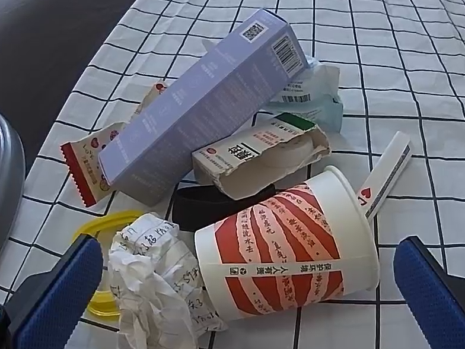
Question: If someone named the wrong side of the red snack wrapper for the paper cup from the camera's view, which side would the error say: left or right?
Answer: Left.

Question: Of the left or right border of the picture, which does the crumpled paper at pixel 153,302 sit nearer to?
Answer: Left.

Question: If the red snack wrapper were slid sideways to the farther side edge of the photo, which edge would it reach, right or left?
Answer: Right.

Question: Could the gripper sweep through the whole right half of the photo and hit the crumpled paper at pixel 153,302?
Answer: No.

Question: Under the rule 'ignore the paper cup unless it is the nearer of it and the red snack wrapper to the lens', is the paper cup ignored?
Answer: No.

